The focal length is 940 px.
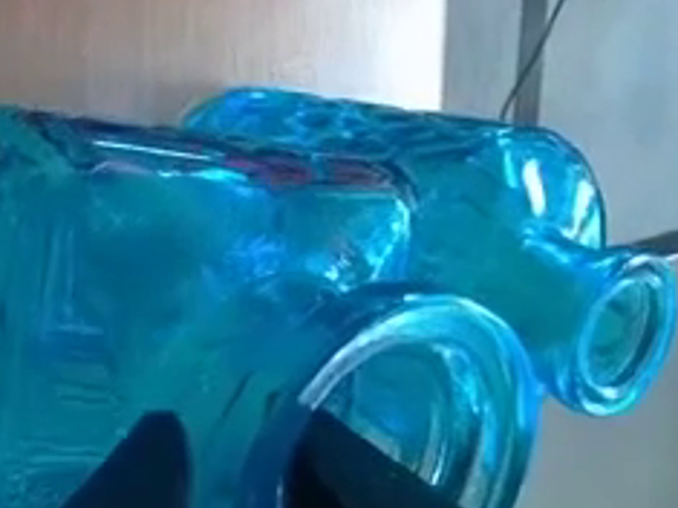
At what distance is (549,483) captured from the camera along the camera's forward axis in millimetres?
2386

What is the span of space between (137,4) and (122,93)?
0.066 feet

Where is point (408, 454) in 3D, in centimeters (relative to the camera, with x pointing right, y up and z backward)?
(0.8, -2.5, -12.0)

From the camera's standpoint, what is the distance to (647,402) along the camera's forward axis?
2.581m

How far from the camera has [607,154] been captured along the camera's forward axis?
7.054 feet

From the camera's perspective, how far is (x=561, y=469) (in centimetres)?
240.6

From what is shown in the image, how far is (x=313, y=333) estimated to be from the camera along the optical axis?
0.344 feet

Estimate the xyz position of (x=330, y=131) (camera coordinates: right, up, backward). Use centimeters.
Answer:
(-0.3, 2.6, -20.3)

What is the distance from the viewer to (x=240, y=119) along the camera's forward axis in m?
0.218

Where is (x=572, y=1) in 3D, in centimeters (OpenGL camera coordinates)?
(43.1, 48.2, -193.2)

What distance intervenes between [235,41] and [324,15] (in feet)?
0.094

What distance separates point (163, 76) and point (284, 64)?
0.117 feet

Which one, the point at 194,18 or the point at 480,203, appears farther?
the point at 194,18

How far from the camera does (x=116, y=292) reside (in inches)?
4.69

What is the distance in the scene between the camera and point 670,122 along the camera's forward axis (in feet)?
7.459

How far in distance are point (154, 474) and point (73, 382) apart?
0.131ft

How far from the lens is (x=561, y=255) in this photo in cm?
17.5
